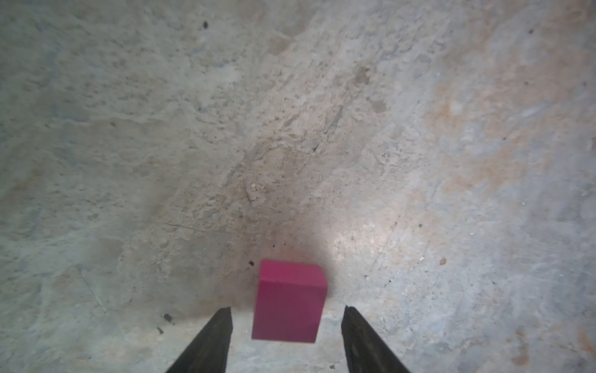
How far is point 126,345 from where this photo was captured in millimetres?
105

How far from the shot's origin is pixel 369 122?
0.286ft

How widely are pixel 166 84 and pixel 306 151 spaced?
5.9 centimetres

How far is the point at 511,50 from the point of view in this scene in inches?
3.32

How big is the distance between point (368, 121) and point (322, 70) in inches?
1.06

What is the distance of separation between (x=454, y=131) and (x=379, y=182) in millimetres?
38

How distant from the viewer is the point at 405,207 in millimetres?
98

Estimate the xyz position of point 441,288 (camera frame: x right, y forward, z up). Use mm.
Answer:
(82, 111, -44)

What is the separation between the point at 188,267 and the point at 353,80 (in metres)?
0.105

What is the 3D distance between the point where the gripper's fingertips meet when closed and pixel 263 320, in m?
0.011

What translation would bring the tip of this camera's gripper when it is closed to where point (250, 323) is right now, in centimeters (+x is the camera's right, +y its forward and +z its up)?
(-1.8, 1.3, -0.9)

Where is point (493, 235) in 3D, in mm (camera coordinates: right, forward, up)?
(105, 105, -17)

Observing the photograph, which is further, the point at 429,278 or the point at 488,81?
the point at 429,278

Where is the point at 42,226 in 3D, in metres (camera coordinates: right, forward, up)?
(-0.104, 0.088, -0.011)

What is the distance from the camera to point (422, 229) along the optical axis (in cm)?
10.1

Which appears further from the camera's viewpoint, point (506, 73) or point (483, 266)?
point (483, 266)

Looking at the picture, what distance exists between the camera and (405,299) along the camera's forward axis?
0.111m

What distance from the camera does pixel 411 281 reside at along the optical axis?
10.8 cm

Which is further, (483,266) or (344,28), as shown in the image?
(483,266)

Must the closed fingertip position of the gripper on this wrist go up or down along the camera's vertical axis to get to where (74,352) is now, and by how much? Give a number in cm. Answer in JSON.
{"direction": "down", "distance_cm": 2.2}

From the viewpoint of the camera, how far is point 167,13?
7.3 centimetres

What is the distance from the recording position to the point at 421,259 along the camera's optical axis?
10.5cm

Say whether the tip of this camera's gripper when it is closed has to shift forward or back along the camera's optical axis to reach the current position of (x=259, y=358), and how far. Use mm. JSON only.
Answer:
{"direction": "forward", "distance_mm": 19}

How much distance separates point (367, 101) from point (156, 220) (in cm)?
10.1

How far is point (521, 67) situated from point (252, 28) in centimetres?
11.0
